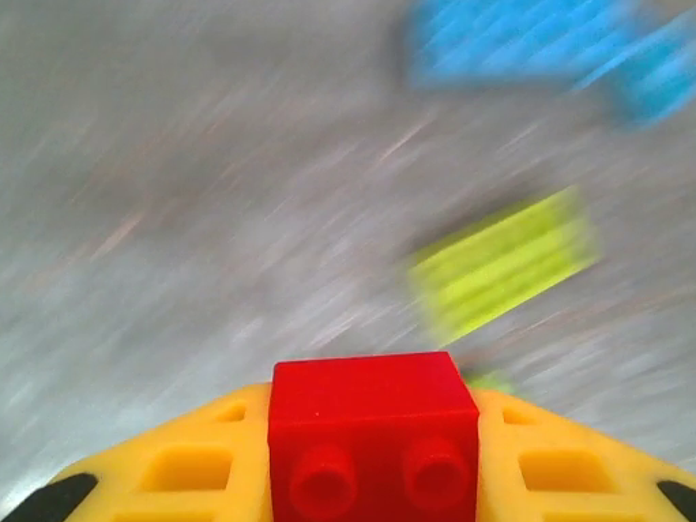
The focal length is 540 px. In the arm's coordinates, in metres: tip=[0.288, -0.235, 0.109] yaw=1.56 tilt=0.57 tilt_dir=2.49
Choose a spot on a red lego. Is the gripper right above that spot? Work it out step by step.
Red lego: at (371, 435)
Spot straight below the gripper: (274, 320)
Gap right in the image ≈ -0.010 m, after correcting for the viewing angle (in raw pixels, the point is right of the landing spot)
Gap up in the image ≈ 0.009 m, after correcting for the viewing angle (in raw pixels, the point is below the landing spot)
Image right, in the arm's axes = (cos(yaw), sin(yaw)) = (cos(1.56), sin(1.56)) = (0.011, 1.000)
Image up, in the arm's axes = (-sin(yaw), cos(yaw)) = (-1.000, 0.011)
Move = gap right × image right + gap up × image up = -0.010 × (0.011, 1.000) + 0.009 × (-1.000, 0.011) = (-0.009, -0.010) m
Goal = tip + move = (0.288, -0.235) + (-0.009, -0.010) = (0.279, -0.245) m
Distance to move = √((-0.009)² + (-0.010)²) = 0.013 m
Lined up (within 0.02 m)? 0.013 < 0.02, so yes
